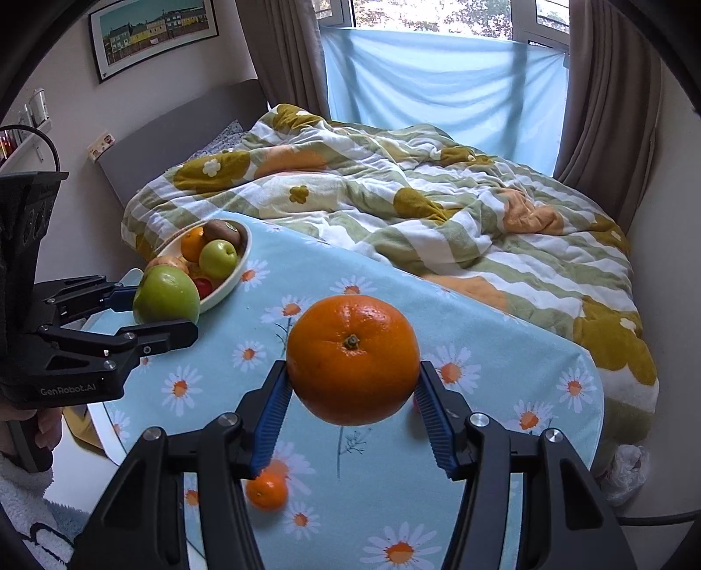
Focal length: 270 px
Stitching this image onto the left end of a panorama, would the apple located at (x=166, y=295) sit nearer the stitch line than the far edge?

no

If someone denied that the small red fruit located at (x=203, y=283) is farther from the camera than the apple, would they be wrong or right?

wrong

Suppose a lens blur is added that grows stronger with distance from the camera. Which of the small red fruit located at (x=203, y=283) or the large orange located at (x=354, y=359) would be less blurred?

the large orange

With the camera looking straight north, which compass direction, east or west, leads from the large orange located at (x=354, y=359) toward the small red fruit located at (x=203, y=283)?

west

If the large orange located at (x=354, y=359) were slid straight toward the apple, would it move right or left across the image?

left

